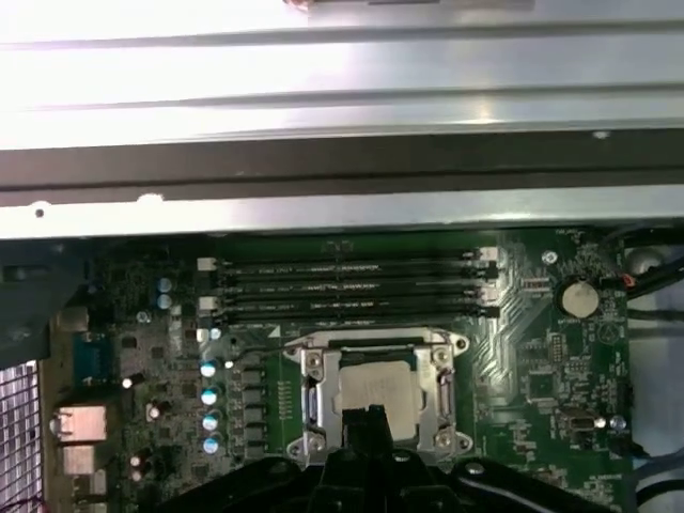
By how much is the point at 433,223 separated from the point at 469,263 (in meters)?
0.153

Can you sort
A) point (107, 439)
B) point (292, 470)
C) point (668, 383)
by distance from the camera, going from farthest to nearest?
point (668, 383), point (107, 439), point (292, 470)

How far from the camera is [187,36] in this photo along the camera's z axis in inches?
10.22

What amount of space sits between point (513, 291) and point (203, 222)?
197mm

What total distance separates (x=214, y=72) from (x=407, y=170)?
220 mm

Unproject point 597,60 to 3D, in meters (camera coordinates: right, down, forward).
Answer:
(0.162, -0.126, 0.263)

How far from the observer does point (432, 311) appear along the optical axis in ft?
0.766

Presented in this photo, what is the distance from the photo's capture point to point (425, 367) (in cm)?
22.9

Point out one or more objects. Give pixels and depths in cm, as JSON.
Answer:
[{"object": "cpu cover", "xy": [440, 386], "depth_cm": 23.0}]

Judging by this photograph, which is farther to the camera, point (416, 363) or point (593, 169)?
point (416, 363)

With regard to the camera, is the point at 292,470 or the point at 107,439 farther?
the point at 107,439

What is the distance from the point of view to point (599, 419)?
22.5 centimetres

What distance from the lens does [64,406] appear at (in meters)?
0.206

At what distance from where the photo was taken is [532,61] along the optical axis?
0.262 m

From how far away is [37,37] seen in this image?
0.259 metres

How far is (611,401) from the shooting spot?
0.778ft

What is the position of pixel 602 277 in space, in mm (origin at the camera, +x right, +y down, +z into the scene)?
(148, 9, 237)

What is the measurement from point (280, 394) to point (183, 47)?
0.217 metres
